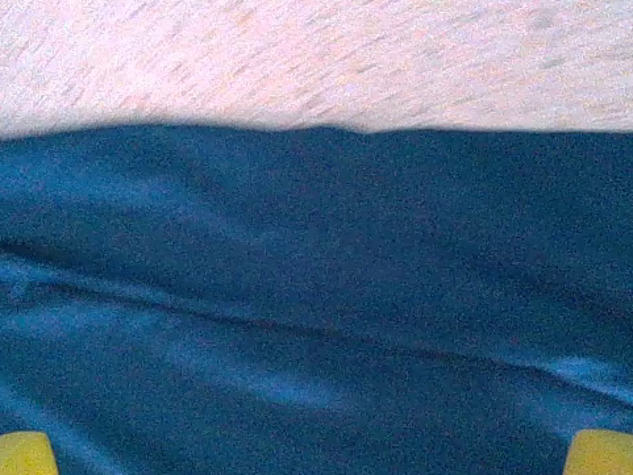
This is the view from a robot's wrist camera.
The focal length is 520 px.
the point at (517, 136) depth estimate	21 cm
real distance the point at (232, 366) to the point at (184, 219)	8 cm
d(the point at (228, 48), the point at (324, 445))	20 cm
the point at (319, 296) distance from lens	23 cm
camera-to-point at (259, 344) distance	24 cm
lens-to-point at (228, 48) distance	26 cm
